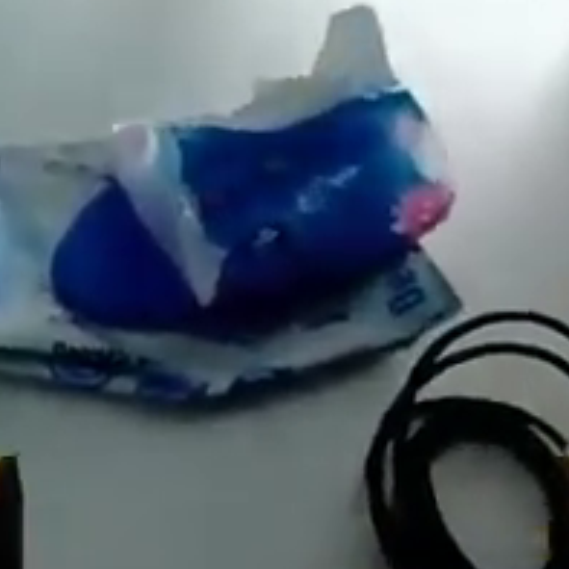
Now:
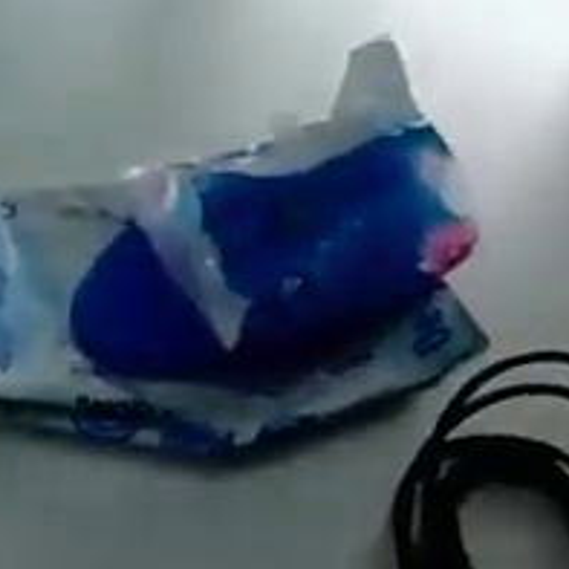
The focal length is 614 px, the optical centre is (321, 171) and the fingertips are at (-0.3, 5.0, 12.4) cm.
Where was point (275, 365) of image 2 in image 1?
[251, 316]
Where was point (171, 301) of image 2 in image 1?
[149, 255]
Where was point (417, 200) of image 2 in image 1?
[392, 163]
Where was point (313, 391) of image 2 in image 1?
[288, 344]
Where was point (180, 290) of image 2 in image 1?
[157, 243]
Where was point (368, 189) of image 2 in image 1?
[344, 149]
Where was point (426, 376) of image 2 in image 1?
[401, 335]
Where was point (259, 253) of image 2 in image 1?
[236, 205]
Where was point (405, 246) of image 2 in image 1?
[380, 207]
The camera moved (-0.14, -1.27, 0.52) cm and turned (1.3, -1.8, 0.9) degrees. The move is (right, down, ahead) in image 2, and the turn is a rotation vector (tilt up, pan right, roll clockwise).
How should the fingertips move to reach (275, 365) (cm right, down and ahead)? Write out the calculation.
In image 1: (251, 316)
Lens distortion: too large to triangulate
Depth by eye ≈ 23.5 cm
Right of the camera ≈ -1.8 cm
Down from the camera ≈ 7.7 cm
From the fingertips = (right, down, depth) − fingertips = (-1.8, 7.7, 23.5) − (-0.3, 5.0, 12.4) = (-1.5, 2.7, 11.1) cm
Between the fingers? no
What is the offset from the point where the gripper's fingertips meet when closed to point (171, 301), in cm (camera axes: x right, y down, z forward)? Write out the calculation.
In image 1: (149, 255)
Lens distortion: too large to triangulate
Depth by eye ≈ 23.1 cm
Right of the camera ≈ -5.8 cm
Down from the camera ≈ 5.1 cm
From the fingertips = (right, down, depth) − fingertips = (-5.8, 5.1, 23.1) − (-0.3, 5.0, 12.4) = (-5.5, 0.1, 10.7) cm
Between the fingers? no
